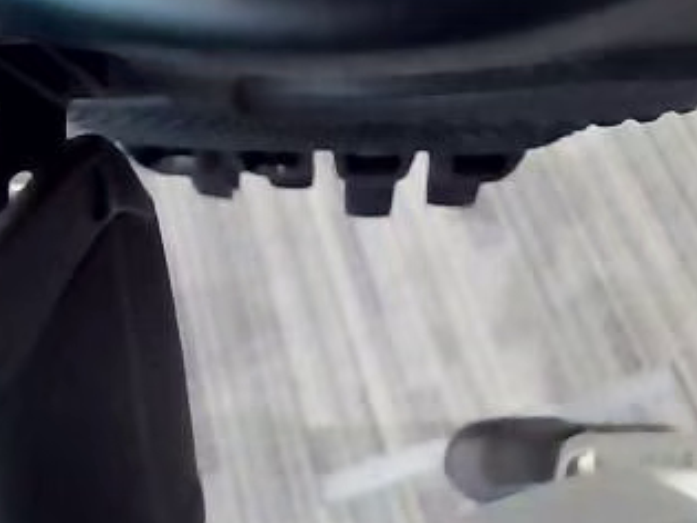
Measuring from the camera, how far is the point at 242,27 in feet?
0.174

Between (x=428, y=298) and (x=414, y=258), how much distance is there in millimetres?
44

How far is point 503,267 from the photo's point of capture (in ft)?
2.177

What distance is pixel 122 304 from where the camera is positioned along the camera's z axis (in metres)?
0.068

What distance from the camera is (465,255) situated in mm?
680

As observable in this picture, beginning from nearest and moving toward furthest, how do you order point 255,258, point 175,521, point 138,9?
1. point 138,9
2. point 175,521
3. point 255,258

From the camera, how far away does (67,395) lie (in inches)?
2.30

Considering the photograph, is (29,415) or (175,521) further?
(175,521)

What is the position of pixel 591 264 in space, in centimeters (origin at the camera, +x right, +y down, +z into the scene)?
(21.7, 0.2, 63.8)

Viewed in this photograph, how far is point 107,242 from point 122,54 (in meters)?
0.019

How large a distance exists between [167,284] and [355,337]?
24.55 inches

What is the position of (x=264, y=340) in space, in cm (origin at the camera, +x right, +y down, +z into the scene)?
(-9.3, 8.6, 72.9)

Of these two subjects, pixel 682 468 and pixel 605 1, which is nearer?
pixel 605 1

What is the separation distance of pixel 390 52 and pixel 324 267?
2.198ft

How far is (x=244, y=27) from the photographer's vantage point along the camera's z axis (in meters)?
0.053

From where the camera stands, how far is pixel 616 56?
0.210 feet

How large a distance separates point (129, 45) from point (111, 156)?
0.016 meters

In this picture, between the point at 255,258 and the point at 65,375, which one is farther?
the point at 255,258

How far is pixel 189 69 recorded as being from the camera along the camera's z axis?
59 millimetres

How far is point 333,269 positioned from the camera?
723mm

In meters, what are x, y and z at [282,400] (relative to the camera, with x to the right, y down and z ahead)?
(-0.071, 0.145, 0.706)

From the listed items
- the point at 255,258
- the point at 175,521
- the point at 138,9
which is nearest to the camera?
the point at 138,9

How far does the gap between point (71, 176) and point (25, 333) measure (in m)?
0.016
